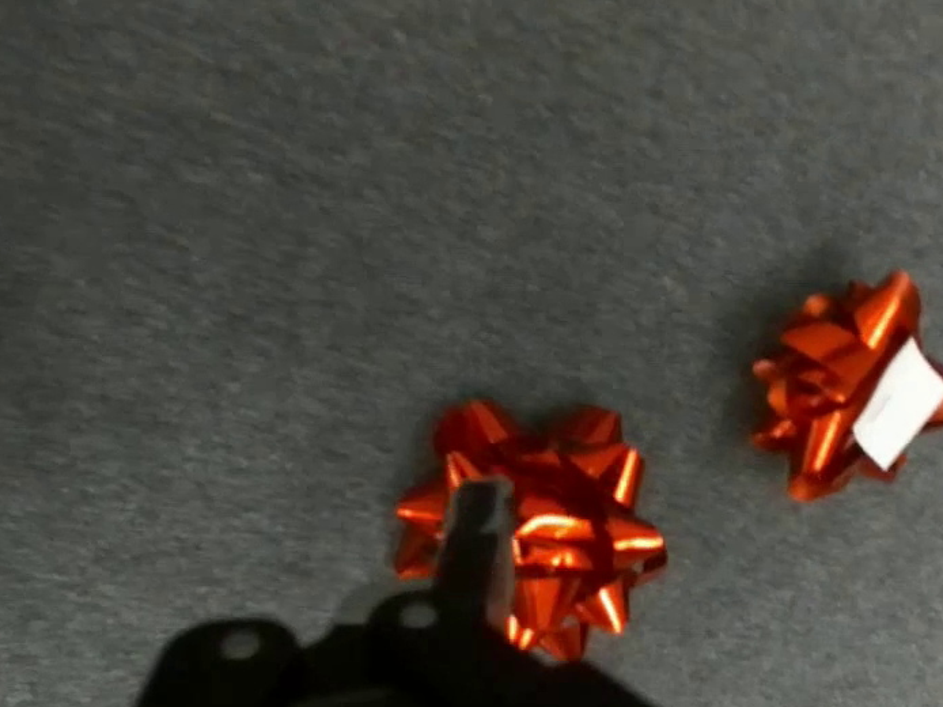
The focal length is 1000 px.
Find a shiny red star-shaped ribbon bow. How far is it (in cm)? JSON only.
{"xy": [840, 340], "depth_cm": 25.7}
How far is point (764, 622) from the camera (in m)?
0.325
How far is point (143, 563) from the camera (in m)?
0.228
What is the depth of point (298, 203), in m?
0.215
